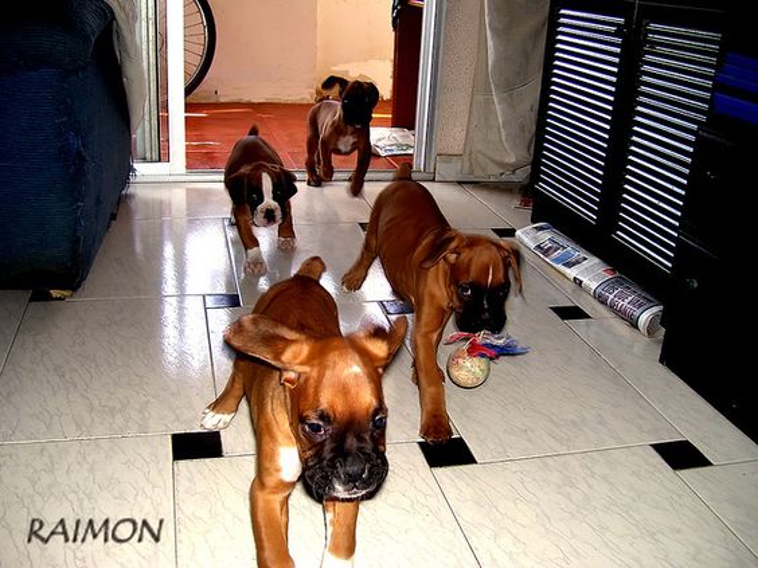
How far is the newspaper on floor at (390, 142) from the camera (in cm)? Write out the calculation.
Endpoints: (370, 141), (415, 141)
Physical size: about 27.7 cm
Apparent size = 415 - 370 = 45 px
Focal length: about 850 px
Depth = focal length * physical size / apparent size = 850 * 27.7 / 45 = 523.2 cm
